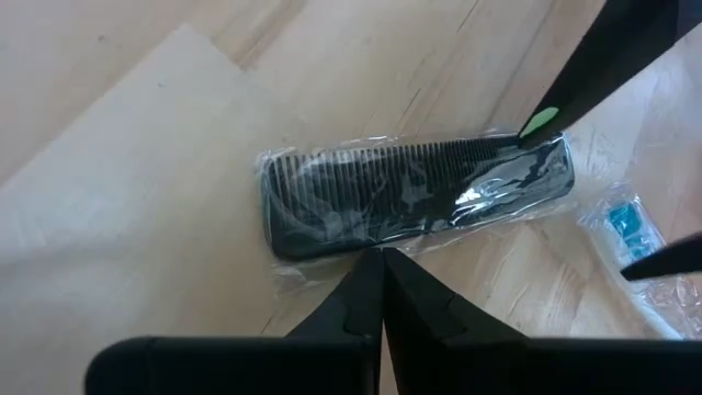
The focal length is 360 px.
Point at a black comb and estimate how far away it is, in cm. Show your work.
Location: (357, 198)
Opposite edges: (412, 144), (423, 233)
Span in the image = √((423 − 412)² + (233 − 144)²) = 90 px
Physical span ≈ 2.8 cm
Distance = focal length × physical span / span in the image = 360 × 2.8 / 90 = 11.2 cm
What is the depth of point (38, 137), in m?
0.077
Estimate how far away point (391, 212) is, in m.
0.105
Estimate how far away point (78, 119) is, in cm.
8.0
